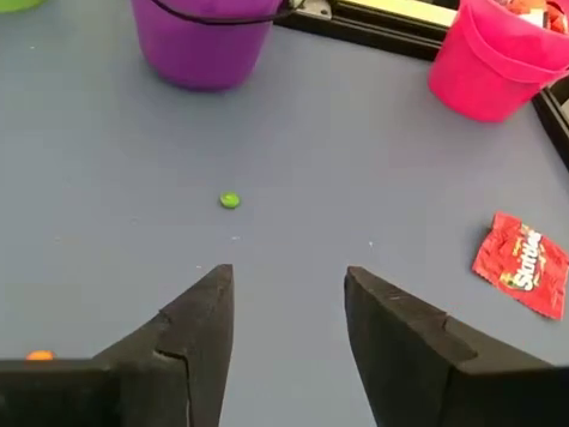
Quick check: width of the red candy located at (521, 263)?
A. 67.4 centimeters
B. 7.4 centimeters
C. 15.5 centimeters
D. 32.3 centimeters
B
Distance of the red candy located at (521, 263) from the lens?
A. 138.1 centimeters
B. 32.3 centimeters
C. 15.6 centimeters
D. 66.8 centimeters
B
